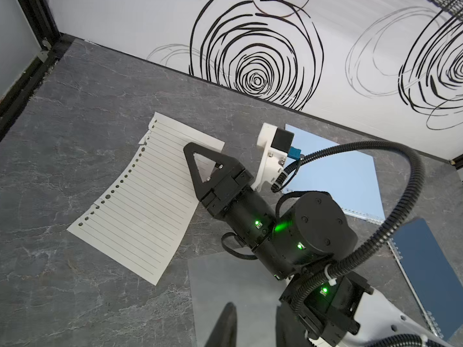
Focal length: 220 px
Query: Looking at the image, does the loose page at column 141, row 206 sit to the right of the end effector? Reply YES or NO.
Result: NO
Query: Guess how far the loose page at column 141, row 206 is from the lens. Tell me briefly.
Result: The range from the camera to the loose page at column 141, row 206 is 13.3 inches.
